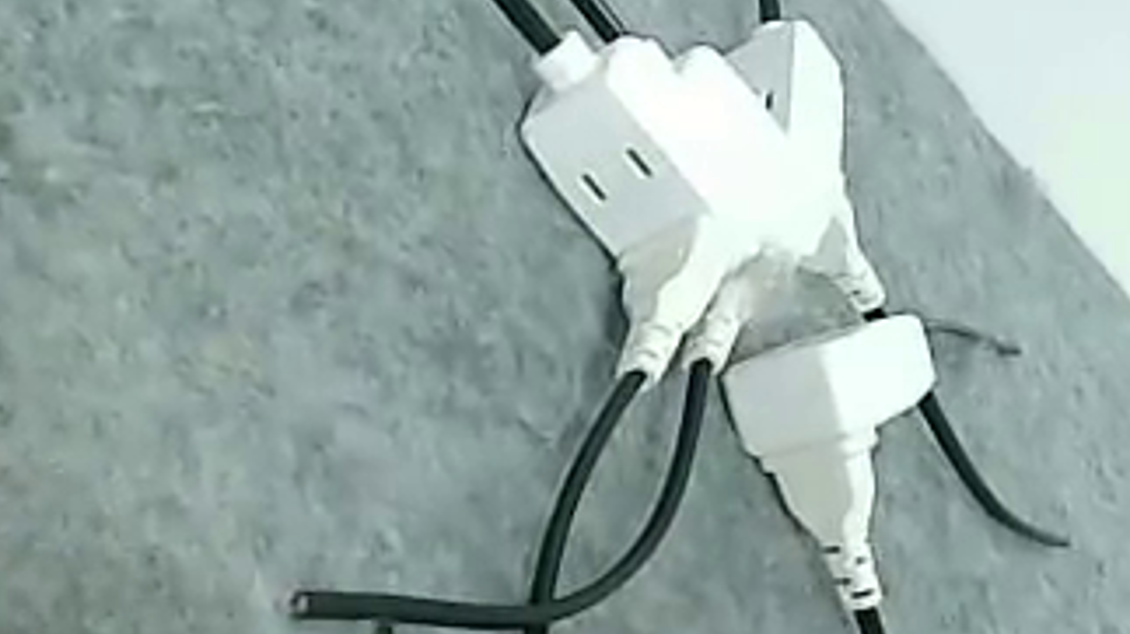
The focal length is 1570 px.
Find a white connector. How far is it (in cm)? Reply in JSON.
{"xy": [694, 159], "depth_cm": 30.3}
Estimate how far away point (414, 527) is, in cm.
25.2
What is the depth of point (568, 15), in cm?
33.9
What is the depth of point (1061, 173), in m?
0.559
